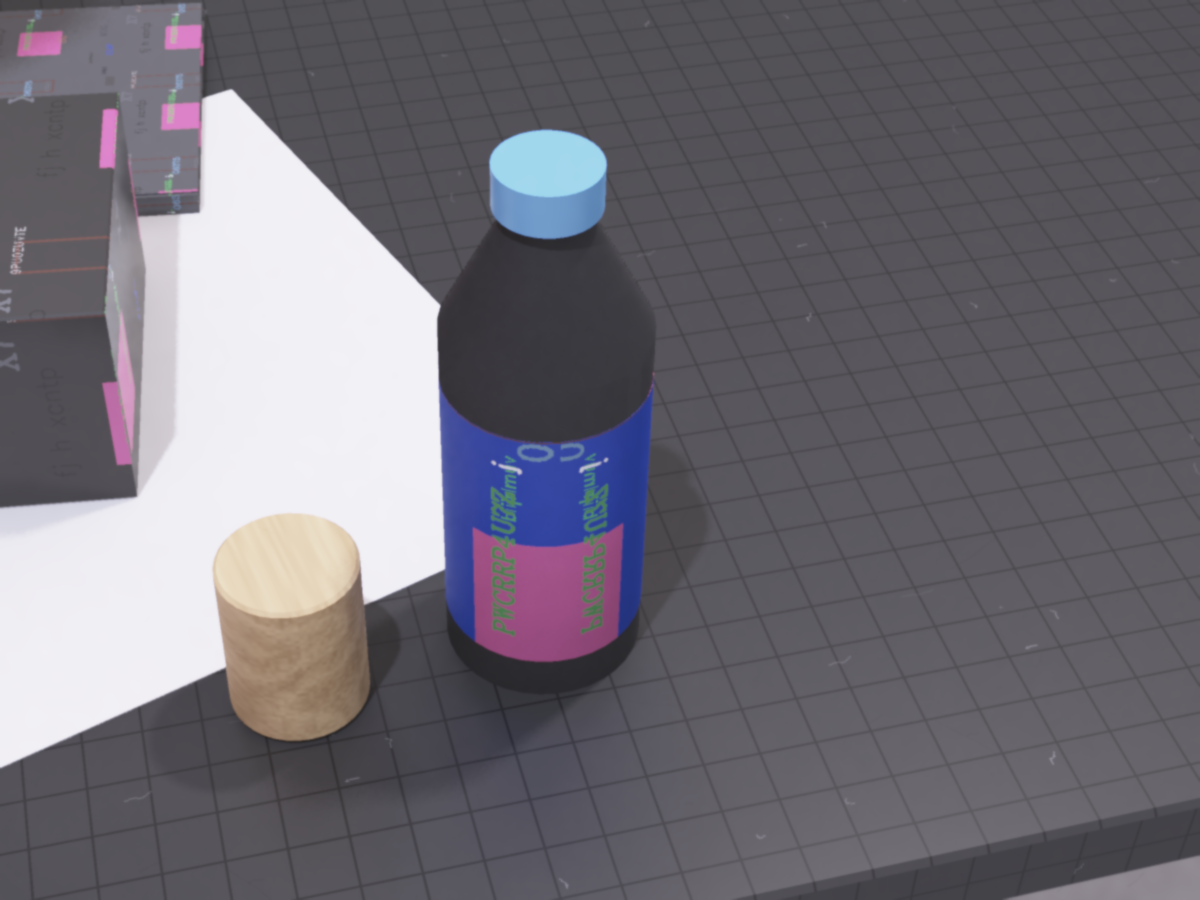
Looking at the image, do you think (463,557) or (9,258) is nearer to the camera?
(463,557)

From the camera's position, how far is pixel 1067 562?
66.7 cm

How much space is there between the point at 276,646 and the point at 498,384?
0.337ft

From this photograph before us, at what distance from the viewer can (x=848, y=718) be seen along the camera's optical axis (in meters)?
0.615

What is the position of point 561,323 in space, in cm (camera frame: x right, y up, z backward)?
(-1.0, 3.3, -53.3)

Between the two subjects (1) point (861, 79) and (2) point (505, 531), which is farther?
(1) point (861, 79)

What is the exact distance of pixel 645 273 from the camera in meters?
0.775

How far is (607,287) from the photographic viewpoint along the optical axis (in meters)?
0.538

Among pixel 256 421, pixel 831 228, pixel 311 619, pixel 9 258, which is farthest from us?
pixel 831 228

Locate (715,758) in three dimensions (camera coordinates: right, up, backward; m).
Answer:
(0.034, -0.091, -0.602)

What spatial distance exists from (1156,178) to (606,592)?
35.9 cm

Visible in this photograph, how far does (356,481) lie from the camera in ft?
2.248

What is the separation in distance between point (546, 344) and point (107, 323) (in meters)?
0.167

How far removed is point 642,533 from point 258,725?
0.416 ft

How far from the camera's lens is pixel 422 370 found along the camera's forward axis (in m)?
0.729

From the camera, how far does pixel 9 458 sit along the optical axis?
0.657 m

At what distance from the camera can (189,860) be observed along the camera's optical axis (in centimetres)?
57.0

